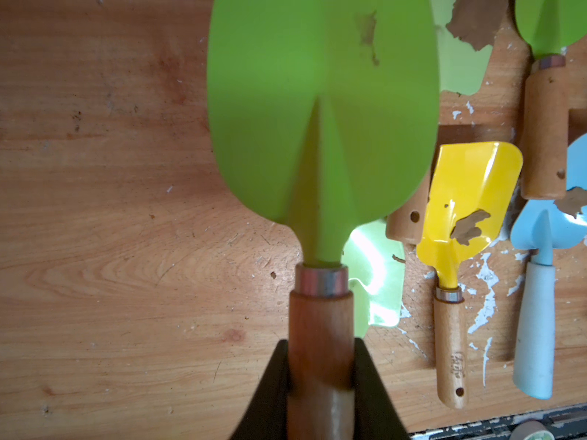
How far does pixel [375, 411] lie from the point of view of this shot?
Maybe 63 mm.
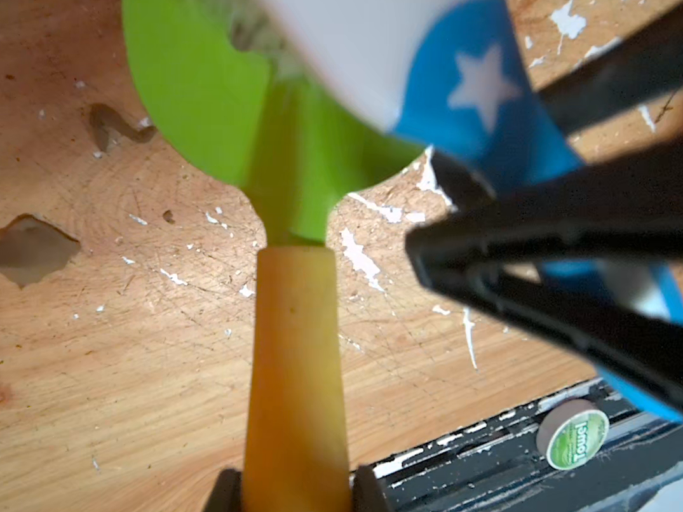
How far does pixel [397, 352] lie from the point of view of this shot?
Maybe 227 mm.
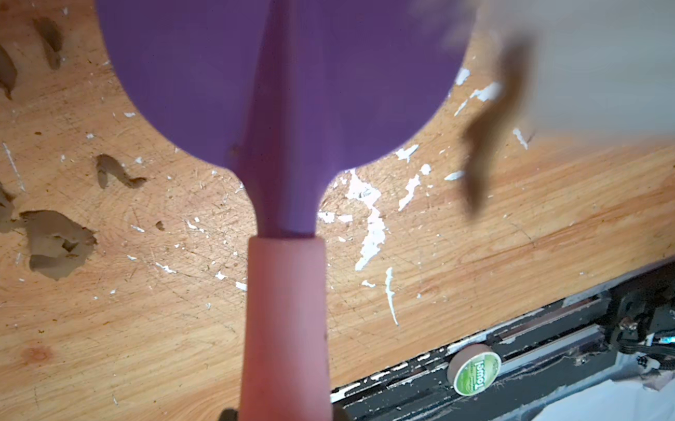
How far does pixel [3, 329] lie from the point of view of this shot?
Maybe 159 mm.
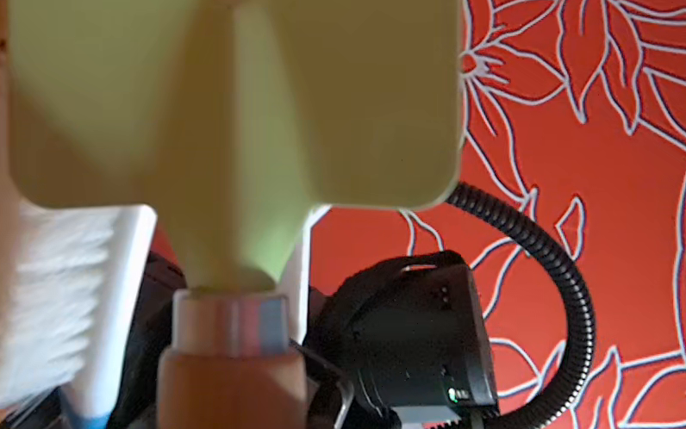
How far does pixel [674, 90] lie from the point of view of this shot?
Maybe 922 mm.
